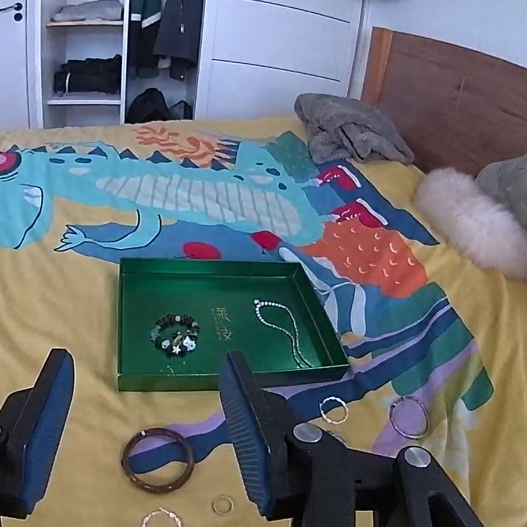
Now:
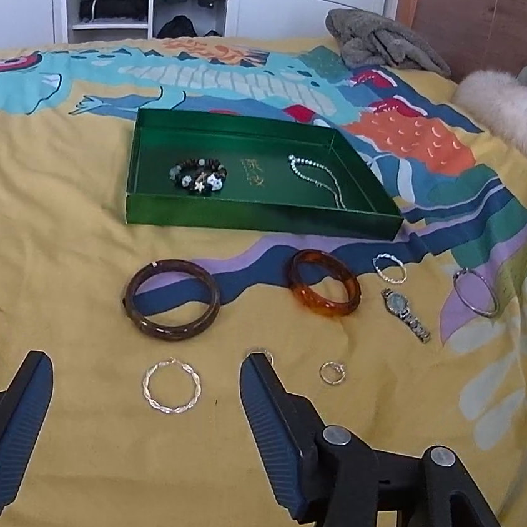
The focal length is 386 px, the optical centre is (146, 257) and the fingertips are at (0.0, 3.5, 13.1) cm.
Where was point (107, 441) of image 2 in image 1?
out of view
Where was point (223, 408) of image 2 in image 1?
out of view
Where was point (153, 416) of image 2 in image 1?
out of view
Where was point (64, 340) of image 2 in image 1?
[80, 499]
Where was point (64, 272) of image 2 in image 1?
[73, 440]
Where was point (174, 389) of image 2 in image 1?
out of view
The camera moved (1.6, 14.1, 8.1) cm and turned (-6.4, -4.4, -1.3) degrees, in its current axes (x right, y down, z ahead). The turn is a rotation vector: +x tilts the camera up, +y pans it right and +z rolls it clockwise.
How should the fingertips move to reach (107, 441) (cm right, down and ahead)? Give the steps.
Same point in image 1: out of view, so can't triangulate
Depth ~ 22.0 cm
Right of the camera ~ -2.4 cm
Down from the camera ~ 11.4 cm
Offset = (right, down, depth) - fingertips = (-2.4, 11.4, 22.0) - (0.0, 3.5, 13.1) = (-2.4, 7.9, 8.9) cm
Between the fingers? no
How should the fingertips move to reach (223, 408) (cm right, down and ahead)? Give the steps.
Same point in image 1: out of view, so can't triangulate
Depth ~ 23.7 cm
Right of the camera ~ 5.1 cm
Down from the camera ~ 10.0 cm
Offset = (right, down, depth) - fingertips = (5.1, 10.0, 23.7) - (0.0, 3.5, 13.1) = (5.1, 6.5, 10.6) cm
Between the fingers? no
